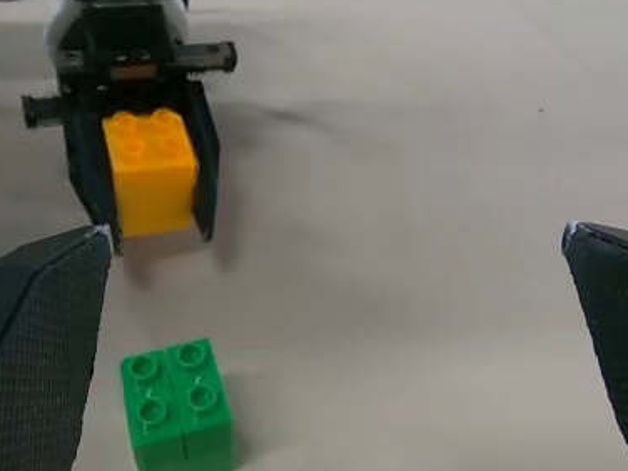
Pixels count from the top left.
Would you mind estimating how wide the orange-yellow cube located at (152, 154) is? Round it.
Edge to edge, the orange-yellow cube located at (152, 154) spans 3 centimeters.

